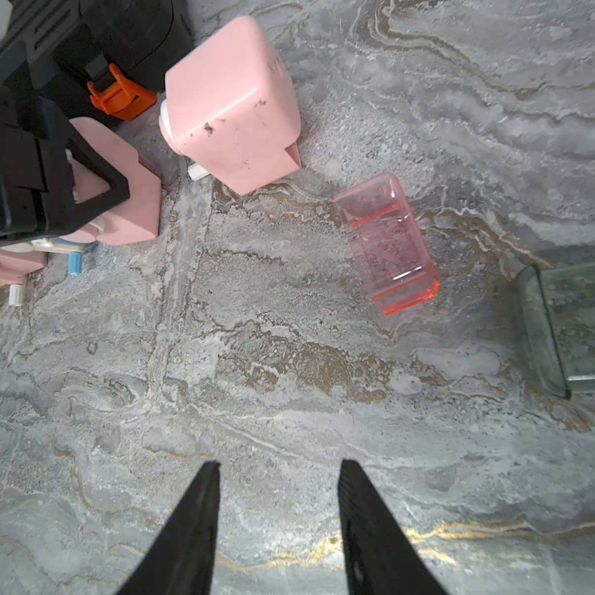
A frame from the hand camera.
required vertical gripper shift to the pink pencil sharpener @ (228, 120), wrist frame = 8.4 cm up
side shift to align with the pink pencil sharpener @ (228, 120) = 3.0 cm to the left
the pink pencil sharpener @ (228, 120) forward offset from the fingertips along the tool axis = 13.6 cm
